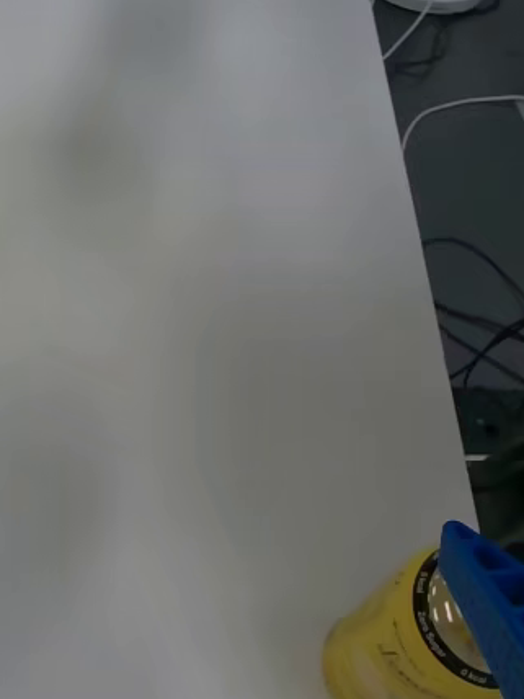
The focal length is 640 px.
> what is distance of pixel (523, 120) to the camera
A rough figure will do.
About 1995 mm.
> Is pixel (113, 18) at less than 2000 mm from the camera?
Yes
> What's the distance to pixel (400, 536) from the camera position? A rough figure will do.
The camera is 443 mm from pixel (400, 536).
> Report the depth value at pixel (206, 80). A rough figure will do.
Estimated at 714 mm.
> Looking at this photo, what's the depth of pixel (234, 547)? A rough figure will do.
424 mm from the camera.
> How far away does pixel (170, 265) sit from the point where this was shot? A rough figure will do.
Somewhere near 556 mm.
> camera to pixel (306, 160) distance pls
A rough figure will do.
654 mm or so.
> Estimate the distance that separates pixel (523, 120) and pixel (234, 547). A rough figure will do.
Roughly 1944 mm in a straight line.
